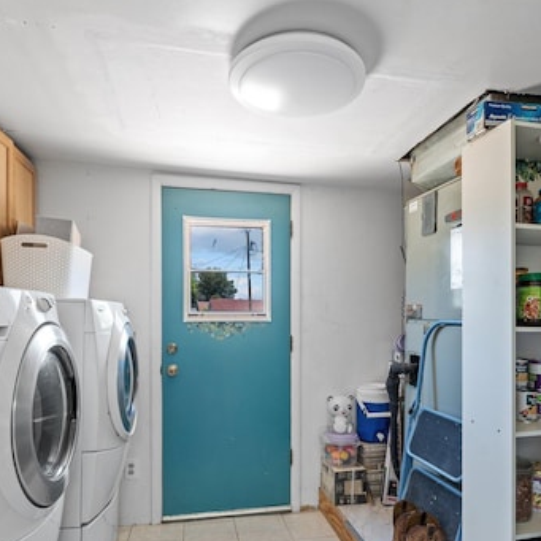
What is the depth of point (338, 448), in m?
2.641
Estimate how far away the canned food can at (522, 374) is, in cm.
158.2
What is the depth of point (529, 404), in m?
1.544
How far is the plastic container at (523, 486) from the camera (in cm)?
156.6
